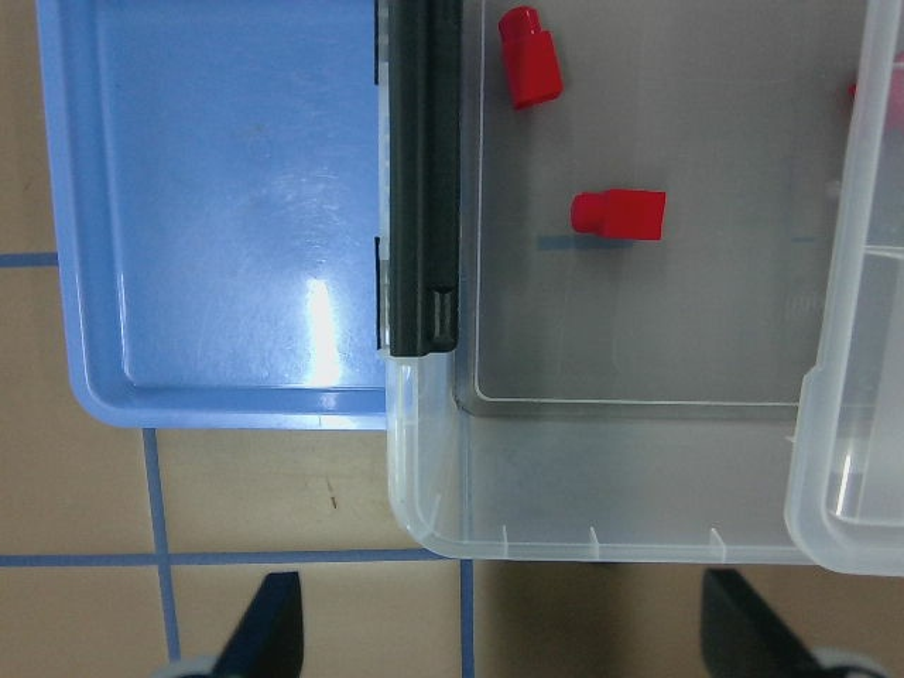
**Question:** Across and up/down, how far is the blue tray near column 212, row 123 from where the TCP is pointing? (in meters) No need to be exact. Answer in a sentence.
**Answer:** Go 0.18 meters left and 0.18 meters up.

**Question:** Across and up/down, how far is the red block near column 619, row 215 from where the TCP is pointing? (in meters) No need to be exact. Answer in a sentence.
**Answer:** Go 0.09 meters right and 0.11 meters up.

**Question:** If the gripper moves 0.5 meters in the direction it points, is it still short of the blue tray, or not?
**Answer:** Nope.

